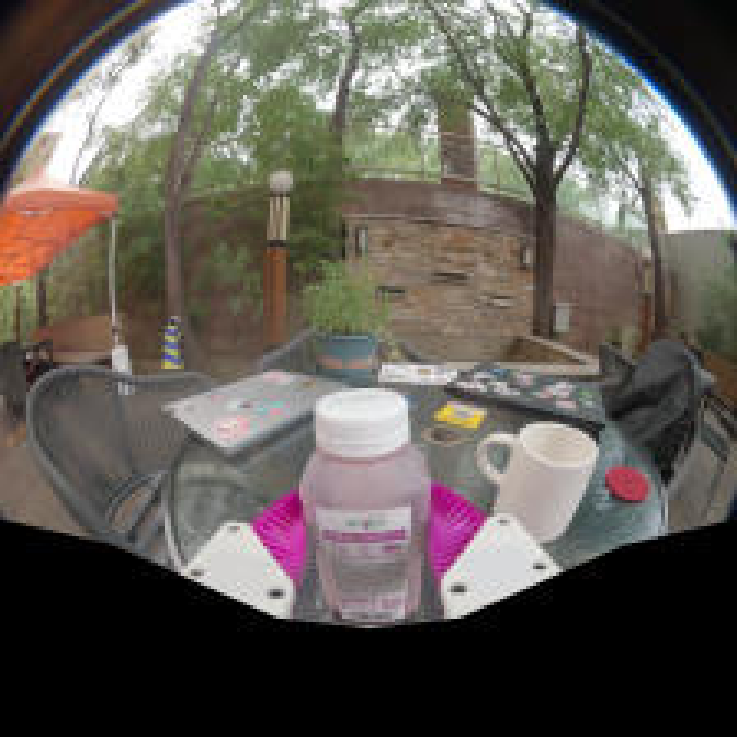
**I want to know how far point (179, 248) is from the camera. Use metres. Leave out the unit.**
2.37

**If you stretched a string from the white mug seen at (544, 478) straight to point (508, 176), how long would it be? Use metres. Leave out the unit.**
4.27

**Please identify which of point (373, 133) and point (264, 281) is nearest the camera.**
point (264, 281)

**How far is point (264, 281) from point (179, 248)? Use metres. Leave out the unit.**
1.23

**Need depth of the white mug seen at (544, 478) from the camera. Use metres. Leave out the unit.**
0.20

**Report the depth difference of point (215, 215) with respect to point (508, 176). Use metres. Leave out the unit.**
-0.55

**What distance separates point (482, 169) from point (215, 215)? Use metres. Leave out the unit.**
3.36

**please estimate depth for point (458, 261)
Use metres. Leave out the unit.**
3.25

